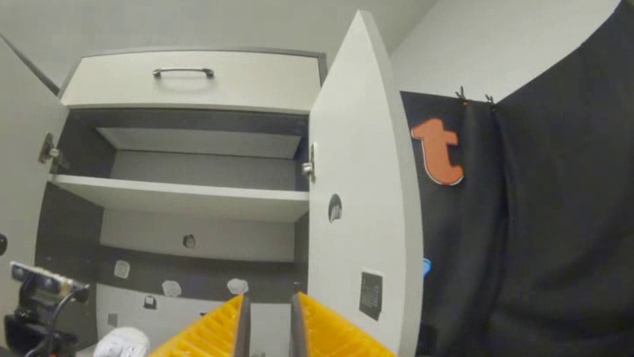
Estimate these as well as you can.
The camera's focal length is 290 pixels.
60 cm: is the dark handle at 183,72 farther than that from the camera? Reply YES or NO.
=> NO.
40 cm: is the spot at pixel 438,284 farther than that from the camera? Reply YES or NO.
=> YES.
40 cm: is the spot at pixel 501,94 farther than that from the camera? Reply YES or NO.
=> YES.
40 cm: is the spot at pixel 441,208 farther than that from the camera? Reply YES or NO.
=> YES.
70 cm: is the spot at pixel 353,199 farther than that from the camera? Reply YES or NO.
=> NO.
130 cm: is the spot at pixel 163,151 farther than that from the camera? Reply YES or NO.
=> NO.
How far away does the spot at pixel 115,19 sit from the point where this was shot? Reply in plain English.
=> The spot at pixel 115,19 sits 128.0 cm from the camera.
Camera distance of the spot at pixel 254,38? Reply in plain English.
=> The range from the camera to the spot at pixel 254,38 is 179.2 cm.
